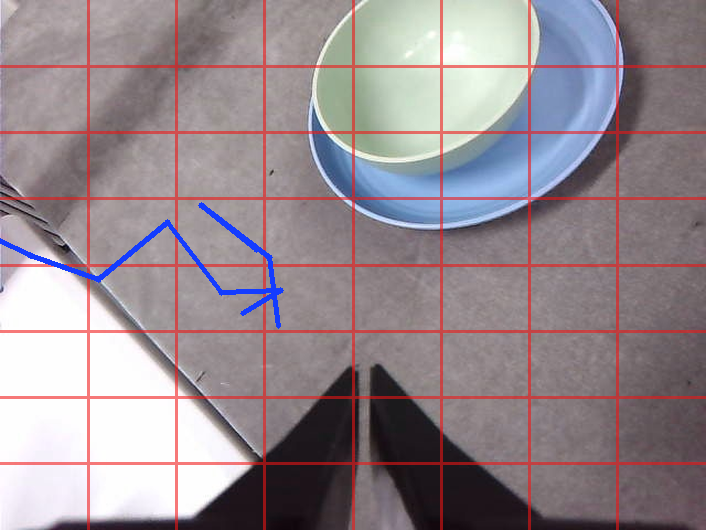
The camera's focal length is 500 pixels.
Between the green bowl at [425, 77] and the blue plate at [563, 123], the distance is 4.0 inches.
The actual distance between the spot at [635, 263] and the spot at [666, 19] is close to 6.4 inches.
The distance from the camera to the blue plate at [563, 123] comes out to 11.9 inches.
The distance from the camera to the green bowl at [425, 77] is 13.8 inches.
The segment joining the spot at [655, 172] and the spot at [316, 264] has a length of 8.3 inches.
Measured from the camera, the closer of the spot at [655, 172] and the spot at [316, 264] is the spot at [655, 172].
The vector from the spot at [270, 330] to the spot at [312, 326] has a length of 1.2 inches.
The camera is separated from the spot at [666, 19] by 12.1 inches.
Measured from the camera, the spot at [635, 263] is 10.5 inches away.
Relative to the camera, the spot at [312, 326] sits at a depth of 12.7 inches.
